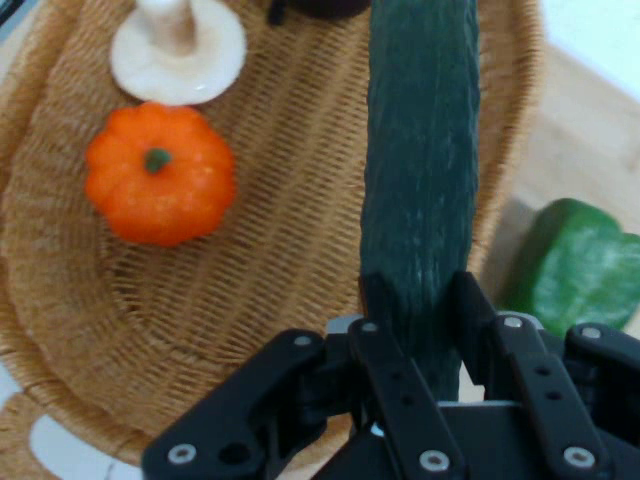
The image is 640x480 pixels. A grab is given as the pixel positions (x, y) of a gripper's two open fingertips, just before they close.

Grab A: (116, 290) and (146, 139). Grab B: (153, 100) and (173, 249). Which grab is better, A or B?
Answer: B

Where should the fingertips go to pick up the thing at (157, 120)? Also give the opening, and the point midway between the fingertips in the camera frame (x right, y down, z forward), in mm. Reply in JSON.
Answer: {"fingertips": [[99, 227], [222, 127]], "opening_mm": 90, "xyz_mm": [-91, -36, 349]}

